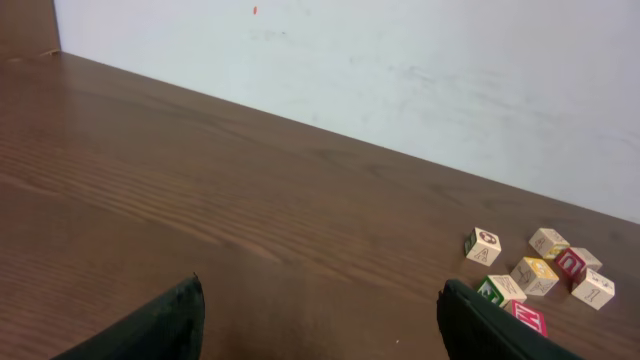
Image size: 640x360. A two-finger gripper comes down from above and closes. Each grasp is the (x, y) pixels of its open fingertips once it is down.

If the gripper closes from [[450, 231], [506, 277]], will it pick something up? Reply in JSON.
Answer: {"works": true}

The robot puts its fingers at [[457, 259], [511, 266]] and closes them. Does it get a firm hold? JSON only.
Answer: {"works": false, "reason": "slips"}

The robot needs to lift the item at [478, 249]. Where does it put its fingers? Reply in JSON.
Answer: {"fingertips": [[457, 244], [498, 260]]}

